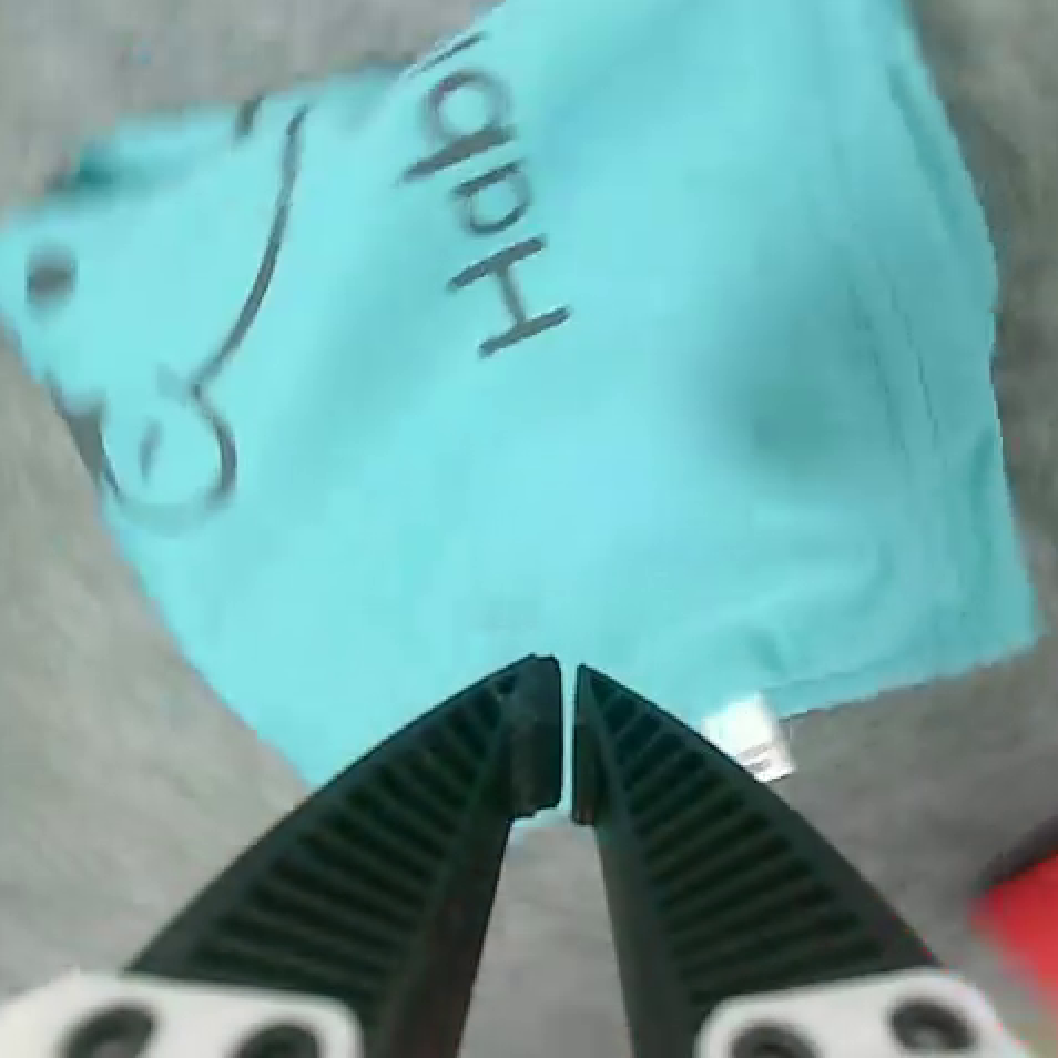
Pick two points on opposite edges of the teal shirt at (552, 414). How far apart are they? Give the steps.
Actual size ≈ 18.4 cm
Edge pixels: (127, 558), (995, 266)
Size in the image = √((995 − 127)² + (558 − 266)²) = 916 px
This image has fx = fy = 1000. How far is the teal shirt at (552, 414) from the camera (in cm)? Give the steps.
Distance from the camera = focal length × actual size ÷ size in the image = 1000 × 18.4 ÷ 916 = 20.1 cm
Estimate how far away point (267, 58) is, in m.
0.19
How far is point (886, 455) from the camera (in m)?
0.20
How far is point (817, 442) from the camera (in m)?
0.20
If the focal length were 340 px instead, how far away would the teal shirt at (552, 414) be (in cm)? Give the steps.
Distance from the camera = focal length × actual size ÷ size in the image = 340 × 18.4 ÷ 916 = 6.8 cm
